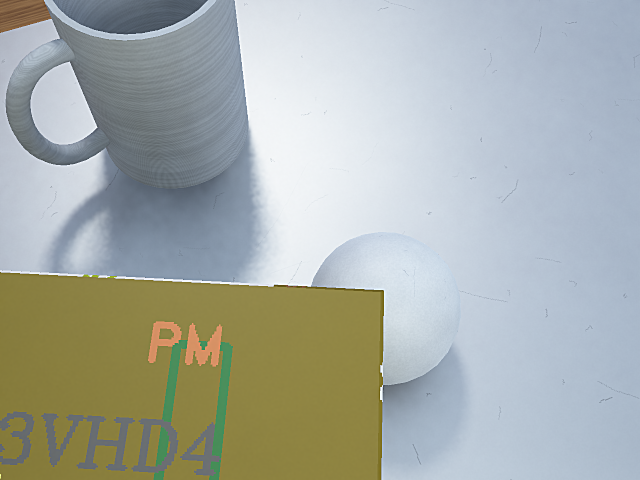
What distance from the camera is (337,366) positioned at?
0.497 feet

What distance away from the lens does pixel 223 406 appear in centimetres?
14.8

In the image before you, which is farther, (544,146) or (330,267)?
(544,146)

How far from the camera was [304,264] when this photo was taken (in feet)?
1.260

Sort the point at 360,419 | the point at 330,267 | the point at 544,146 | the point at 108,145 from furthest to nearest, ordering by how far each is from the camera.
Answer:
the point at 544,146 > the point at 108,145 > the point at 330,267 > the point at 360,419

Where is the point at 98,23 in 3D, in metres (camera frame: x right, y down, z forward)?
(-0.108, -0.105, 0.375)

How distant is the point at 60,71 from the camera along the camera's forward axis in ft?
1.426

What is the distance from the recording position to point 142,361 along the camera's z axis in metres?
0.151

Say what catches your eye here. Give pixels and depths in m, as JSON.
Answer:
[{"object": "ball", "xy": [407, 298], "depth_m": 0.306}]

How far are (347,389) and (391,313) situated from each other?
157mm

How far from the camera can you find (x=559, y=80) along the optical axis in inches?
17.23

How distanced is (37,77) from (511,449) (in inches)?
10.21

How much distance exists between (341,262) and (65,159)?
147mm

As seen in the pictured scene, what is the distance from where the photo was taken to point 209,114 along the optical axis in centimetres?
36.0

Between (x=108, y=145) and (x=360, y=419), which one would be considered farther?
(x=108, y=145)

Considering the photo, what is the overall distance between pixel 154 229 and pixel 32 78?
102 mm

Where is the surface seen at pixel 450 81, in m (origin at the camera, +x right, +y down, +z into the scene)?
(0.074, -0.090, 0.436)

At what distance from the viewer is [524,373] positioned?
1.184ft
